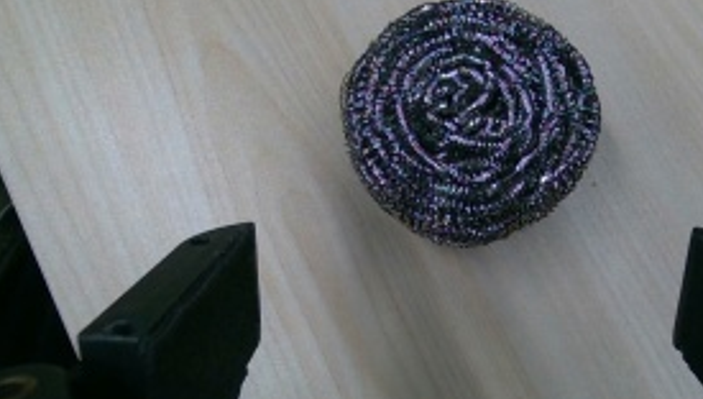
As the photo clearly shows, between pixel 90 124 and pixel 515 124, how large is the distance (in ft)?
0.400

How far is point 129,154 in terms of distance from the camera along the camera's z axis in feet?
0.550

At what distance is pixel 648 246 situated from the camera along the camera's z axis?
147mm

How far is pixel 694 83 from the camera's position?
15.4 centimetres

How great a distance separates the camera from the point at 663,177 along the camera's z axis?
150 millimetres

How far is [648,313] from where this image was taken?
0.473 ft

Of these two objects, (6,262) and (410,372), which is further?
(6,262)

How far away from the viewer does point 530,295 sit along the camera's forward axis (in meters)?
0.149

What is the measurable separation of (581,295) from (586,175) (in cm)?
3.4

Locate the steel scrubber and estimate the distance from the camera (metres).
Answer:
(469, 118), 0.120 metres

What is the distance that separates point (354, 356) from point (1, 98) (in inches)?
5.00

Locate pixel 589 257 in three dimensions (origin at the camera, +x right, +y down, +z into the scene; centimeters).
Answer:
(6.7, 1.6, 14.9)

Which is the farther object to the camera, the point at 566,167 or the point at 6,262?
the point at 6,262

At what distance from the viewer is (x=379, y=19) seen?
0.167 metres

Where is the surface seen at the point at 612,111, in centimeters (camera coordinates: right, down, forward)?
(7.6, -2.6, 15.5)

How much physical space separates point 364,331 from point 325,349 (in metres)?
0.011

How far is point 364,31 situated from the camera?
0.167 meters
